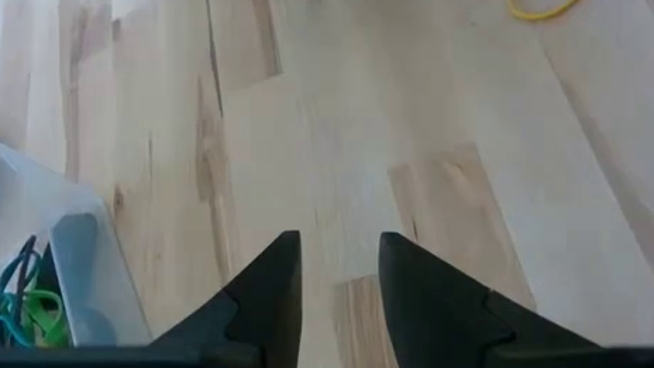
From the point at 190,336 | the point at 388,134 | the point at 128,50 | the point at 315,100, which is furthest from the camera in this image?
the point at 128,50

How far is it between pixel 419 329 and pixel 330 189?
6.27 inches

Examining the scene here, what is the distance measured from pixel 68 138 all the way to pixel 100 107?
0.03m

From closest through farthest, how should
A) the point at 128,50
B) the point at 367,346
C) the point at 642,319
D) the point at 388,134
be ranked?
the point at 642,319 → the point at 367,346 → the point at 388,134 → the point at 128,50

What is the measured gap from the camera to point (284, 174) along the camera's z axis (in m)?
0.25

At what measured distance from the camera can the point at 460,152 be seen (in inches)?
8.71

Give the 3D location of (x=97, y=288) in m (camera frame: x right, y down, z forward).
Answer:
(-0.138, 0.063, 0.267)

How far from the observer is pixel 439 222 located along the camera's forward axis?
0.21 metres

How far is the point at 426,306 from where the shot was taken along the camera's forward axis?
78 millimetres

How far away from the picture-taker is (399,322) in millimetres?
92

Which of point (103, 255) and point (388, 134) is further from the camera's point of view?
point (103, 255)

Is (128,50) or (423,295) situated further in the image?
(128,50)

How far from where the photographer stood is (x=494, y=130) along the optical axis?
0.718ft

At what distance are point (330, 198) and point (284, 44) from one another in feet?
0.34

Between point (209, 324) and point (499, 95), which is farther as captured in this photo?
point (499, 95)

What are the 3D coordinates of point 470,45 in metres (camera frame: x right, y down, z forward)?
(0.073, -0.071, 0.235)

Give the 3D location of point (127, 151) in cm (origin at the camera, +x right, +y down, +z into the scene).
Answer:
(-13.4, -2.2, 29.8)

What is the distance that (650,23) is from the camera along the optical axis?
0.21m

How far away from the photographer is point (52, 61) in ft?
1.18

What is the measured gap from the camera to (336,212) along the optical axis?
0.23 meters

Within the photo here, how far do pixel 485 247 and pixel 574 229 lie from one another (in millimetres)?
36

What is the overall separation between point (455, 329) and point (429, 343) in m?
0.01

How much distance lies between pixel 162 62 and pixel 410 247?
0.27m
